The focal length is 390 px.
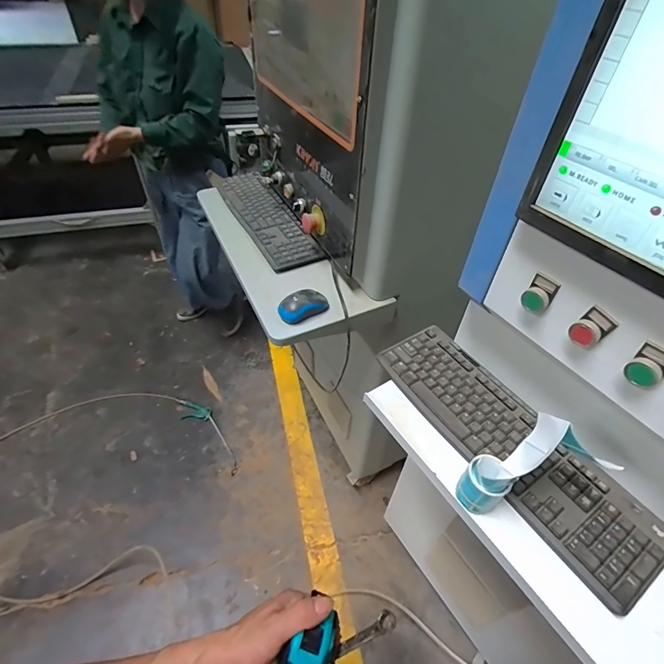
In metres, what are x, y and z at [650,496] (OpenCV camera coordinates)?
(0.418, 0.215, 0.512)

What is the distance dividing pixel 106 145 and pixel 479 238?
1375mm

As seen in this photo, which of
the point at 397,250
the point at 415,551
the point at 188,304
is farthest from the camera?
the point at 188,304

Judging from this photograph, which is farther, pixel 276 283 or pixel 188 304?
pixel 188 304

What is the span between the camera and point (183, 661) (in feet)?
1.224

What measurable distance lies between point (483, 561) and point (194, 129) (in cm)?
155.0

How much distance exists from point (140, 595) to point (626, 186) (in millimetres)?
1671

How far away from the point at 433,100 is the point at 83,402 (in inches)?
80.04

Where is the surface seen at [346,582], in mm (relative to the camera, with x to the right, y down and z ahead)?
(52, 888, 1385)

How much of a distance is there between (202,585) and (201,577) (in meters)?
0.029

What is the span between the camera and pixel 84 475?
1.655 meters

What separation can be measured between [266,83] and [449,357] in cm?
71.6

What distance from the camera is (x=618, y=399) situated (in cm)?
44.1

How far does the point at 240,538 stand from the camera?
1469mm

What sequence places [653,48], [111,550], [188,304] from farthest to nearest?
1. [188,304]
2. [111,550]
3. [653,48]

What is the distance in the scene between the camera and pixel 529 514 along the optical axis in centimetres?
49.5

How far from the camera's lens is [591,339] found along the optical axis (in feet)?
1.402

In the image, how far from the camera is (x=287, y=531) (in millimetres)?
1464

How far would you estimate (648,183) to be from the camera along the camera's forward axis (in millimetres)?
332

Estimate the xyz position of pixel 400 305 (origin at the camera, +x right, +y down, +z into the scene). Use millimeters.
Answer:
(141, -55, 804)

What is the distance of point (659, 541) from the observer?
479 millimetres

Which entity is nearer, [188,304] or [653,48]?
[653,48]

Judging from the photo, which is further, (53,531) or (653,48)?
(53,531)
